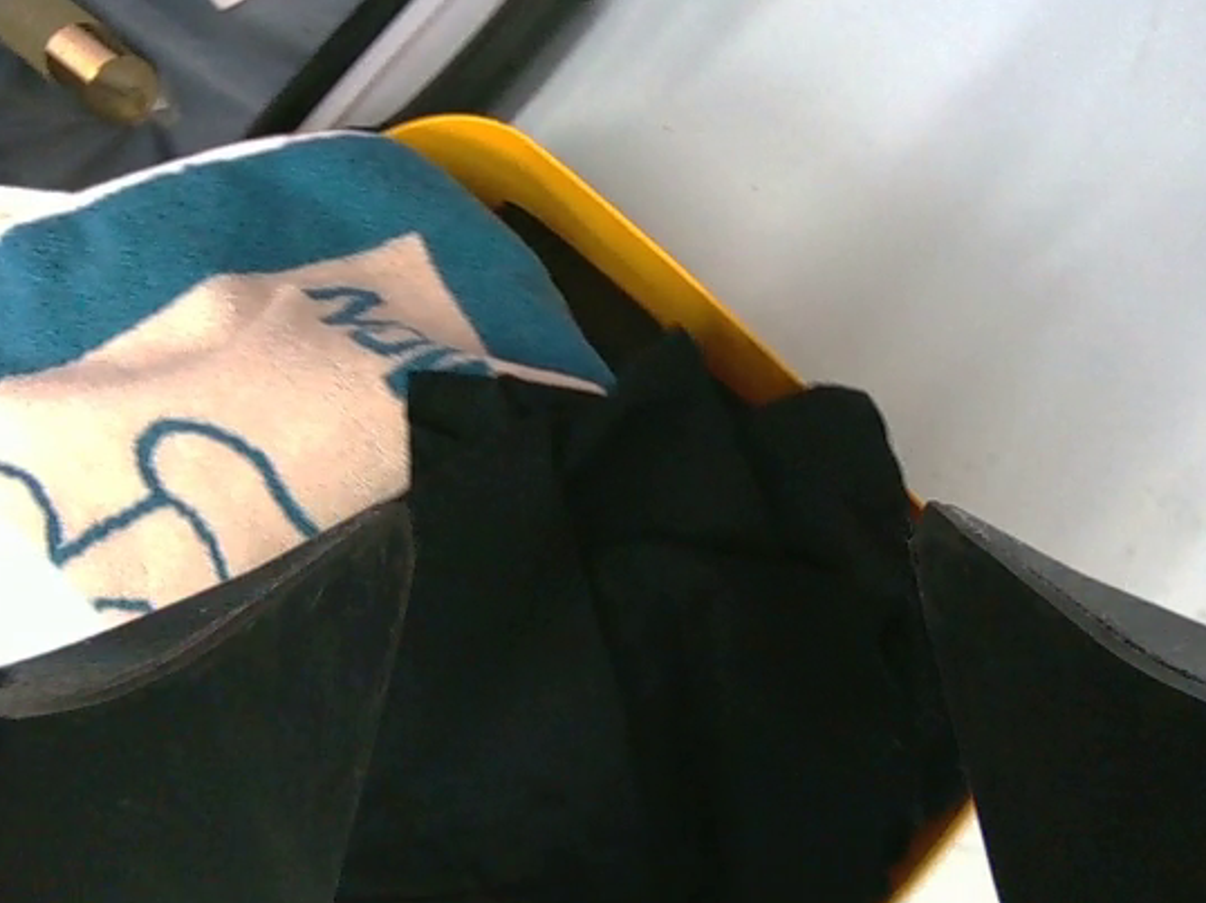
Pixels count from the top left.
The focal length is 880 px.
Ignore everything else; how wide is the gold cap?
I'd say 3.8 cm.
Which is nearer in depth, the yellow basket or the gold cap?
The yellow basket is in front.
